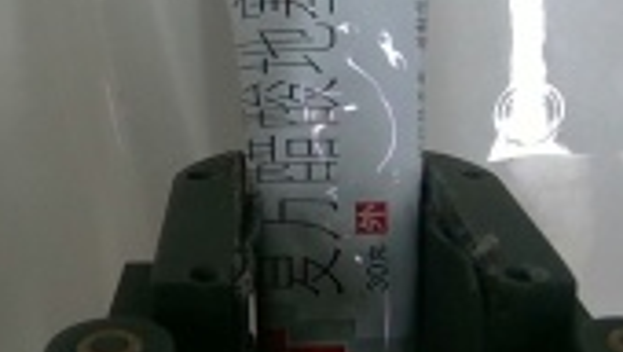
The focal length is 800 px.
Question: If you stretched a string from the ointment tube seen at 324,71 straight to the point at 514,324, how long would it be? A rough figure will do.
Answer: 0.03 m

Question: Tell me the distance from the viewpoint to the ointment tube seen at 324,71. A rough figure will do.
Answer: 0.09 m

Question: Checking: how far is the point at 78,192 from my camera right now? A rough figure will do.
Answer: 0.15 m

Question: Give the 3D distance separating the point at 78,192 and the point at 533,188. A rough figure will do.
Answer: 0.09 m

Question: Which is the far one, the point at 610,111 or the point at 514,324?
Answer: The point at 610,111

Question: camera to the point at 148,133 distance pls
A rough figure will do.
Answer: 0.15 m

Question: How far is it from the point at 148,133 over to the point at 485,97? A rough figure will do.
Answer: 0.06 m

